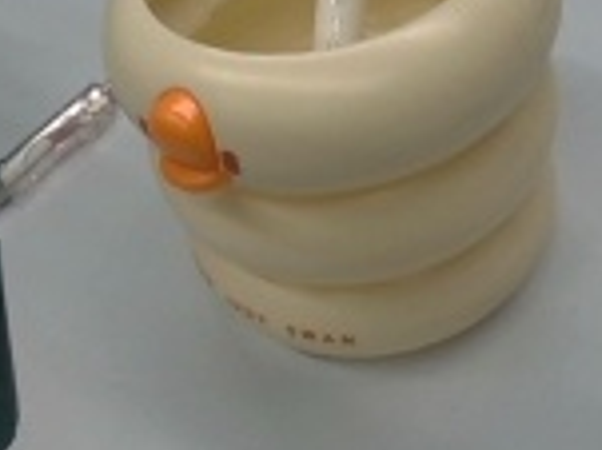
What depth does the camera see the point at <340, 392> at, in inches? 8.9 inches
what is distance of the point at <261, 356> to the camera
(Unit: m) 0.238 meters
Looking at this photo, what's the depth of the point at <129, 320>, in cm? 25.4 centimeters
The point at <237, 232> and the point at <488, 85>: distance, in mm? 63 millimeters
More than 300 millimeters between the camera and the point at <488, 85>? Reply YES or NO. NO
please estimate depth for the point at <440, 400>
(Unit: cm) 21.9 centimeters
